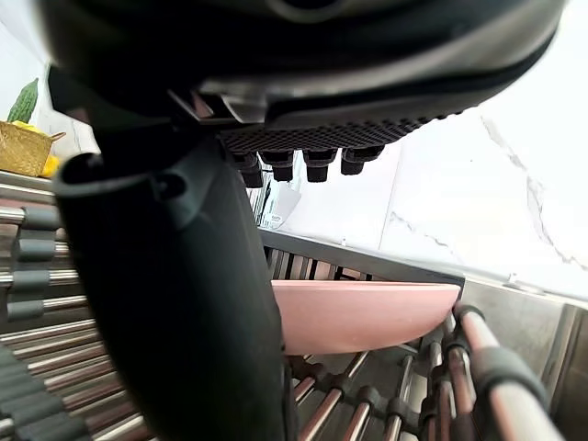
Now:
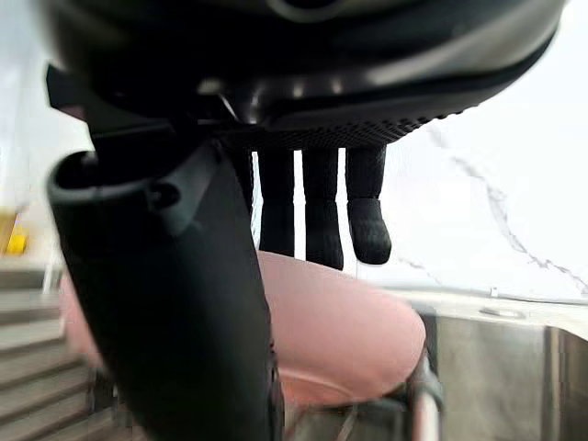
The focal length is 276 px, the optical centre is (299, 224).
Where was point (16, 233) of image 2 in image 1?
[52, 160]
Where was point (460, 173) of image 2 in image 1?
[504, 159]
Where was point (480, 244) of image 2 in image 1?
[508, 232]
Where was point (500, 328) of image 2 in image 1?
[522, 299]
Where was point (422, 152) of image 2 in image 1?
[469, 133]
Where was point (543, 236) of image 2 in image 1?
[572, 233]
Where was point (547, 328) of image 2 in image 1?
[565, 305]
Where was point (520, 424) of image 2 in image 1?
hidden
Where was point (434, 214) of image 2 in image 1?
[468, 196]
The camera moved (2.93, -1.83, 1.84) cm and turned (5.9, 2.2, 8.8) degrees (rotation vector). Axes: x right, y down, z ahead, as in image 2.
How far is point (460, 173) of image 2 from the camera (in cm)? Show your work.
In image 1: (504, 159)
Lens distortion: small
Without the rotation = (504, 159) rotated by (-5.9, -2.2, -8.8) degrees = (474, 162)
Shift in x = 474 − 460 = 14 px
Pixels from centre = 474 − 299 = 175 px
Depth = (focal length × move right − pixels from centre × move ahead) ÷ shift = (276 × 2.93 − 175 × 1.84) ÷ 14 = (808.68 − 322) ÷ 14 = 486.68 ÷ 14 = 34.8 cm
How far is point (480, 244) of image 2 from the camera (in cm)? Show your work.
In image 1: (508, 232)
Lens distortion: small
Without the rotation = (508, 232) rotated by (-5.9, -2.2, -8.8) degrees = (493, 229)
Shift in y = 229 − 244 = -15 px
Pixels from centre = 229 − 224 = 5 px
Depth = (focal length × move down − pixels from centre × move ahead) ÷ shift = (276 × (-1.83) − 5 × 1.84) ÷ (-15) = (-505.08 − 9.2) ÷ (-15) = -514.28 ÷ (-15) = 34.3 cm
